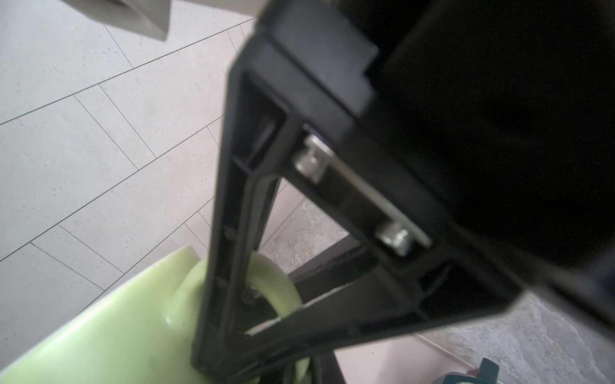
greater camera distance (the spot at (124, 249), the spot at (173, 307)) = The spot at (124, 249).
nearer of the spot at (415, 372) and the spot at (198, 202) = The spot at (415, 372).
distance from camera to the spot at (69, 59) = 32.0 cm.
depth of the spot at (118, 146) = 37.8 cm.
